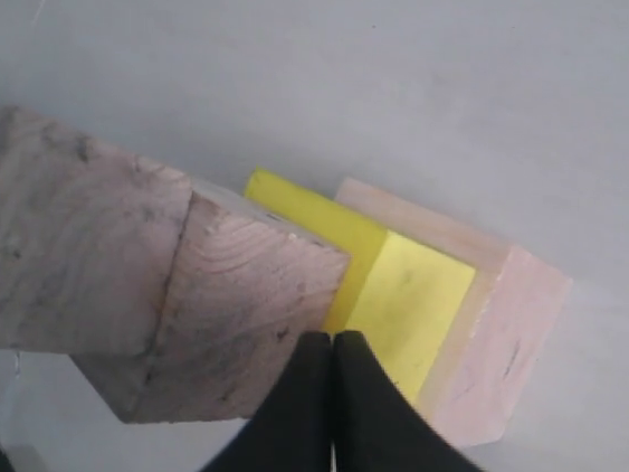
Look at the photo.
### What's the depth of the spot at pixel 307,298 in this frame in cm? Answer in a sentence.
The photo places the spot at pixel 307,298 at a depth of 14.2 centimetres.

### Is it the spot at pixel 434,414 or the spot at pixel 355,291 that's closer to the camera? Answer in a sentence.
Looking at the spot at pixel 434,414 and the spot at pixel 355,291, what sits nearer the lens is the spot at pixel 355,291.

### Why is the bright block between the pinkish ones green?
It isn't green; that block is yellow.

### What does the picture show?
A close-up of several blocks near a dark gripper tip, against a plain grey surface.

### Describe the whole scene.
Blocks sit close together in a diagonal line over a plain grey background. Those on the left have visible wood grain, and further right are a bright one and a pale pink one. A dark, blurry gripper part pokes in from the bottom edge.

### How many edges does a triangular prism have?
Nine edges

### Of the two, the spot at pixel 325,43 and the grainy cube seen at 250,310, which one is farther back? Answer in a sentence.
Seen from the camera, of the spot at pixel 325,43 and the grainy cube seen at 250,310 the further one is the spot at pixel 325,43.

